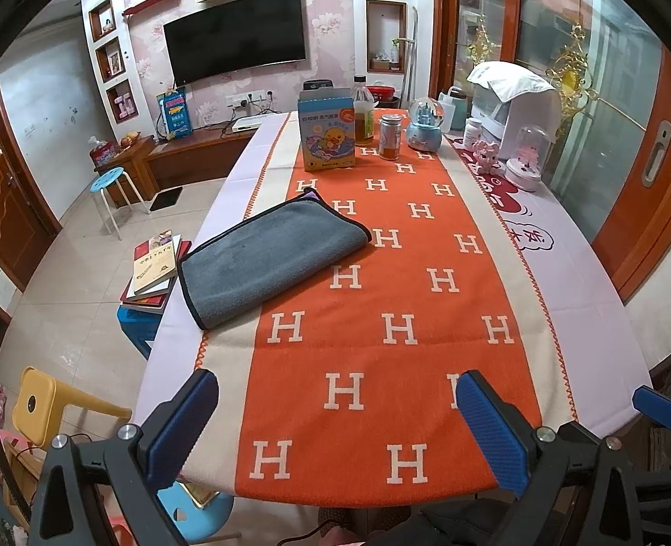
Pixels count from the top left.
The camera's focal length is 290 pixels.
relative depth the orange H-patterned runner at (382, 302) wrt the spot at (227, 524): -28cm
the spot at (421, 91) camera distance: 174cm
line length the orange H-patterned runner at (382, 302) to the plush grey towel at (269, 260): 19cm
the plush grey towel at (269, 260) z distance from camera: 44cm
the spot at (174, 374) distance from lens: 33cm
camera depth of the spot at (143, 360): 113cm
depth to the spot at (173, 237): 81cm
